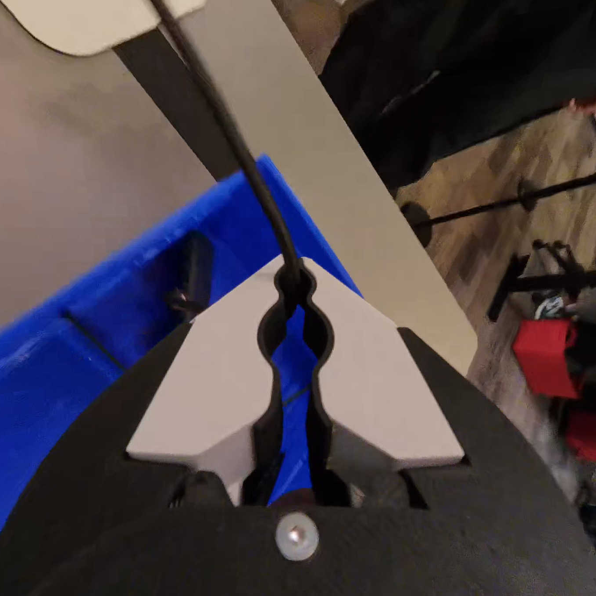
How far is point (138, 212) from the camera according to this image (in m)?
0.27

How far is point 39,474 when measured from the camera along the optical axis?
0.06 metres

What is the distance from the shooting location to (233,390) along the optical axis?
0.250ft

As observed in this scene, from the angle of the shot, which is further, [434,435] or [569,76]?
[569,76]

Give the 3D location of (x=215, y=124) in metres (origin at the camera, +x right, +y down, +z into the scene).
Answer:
(-0.074, -0.156, 0.314)

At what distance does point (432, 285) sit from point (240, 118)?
1.065 feet

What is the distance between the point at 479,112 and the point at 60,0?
84.1 centimetres

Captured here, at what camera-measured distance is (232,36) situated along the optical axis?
33.1cm

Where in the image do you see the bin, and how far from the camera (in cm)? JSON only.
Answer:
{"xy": [6, 435], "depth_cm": 21.8}

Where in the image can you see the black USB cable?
(193, 65)

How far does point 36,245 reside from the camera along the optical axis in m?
0.23

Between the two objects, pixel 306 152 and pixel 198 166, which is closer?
pixel 198 166

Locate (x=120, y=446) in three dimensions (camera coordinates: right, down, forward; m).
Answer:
(-0.033, 0.027, 0.065)

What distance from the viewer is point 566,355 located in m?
2.17

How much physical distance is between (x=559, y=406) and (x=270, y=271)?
3.27m

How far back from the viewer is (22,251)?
0.23 meters

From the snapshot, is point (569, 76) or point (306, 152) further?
point (569, 76)

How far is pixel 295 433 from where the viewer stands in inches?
12.05

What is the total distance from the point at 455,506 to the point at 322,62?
5.808ft
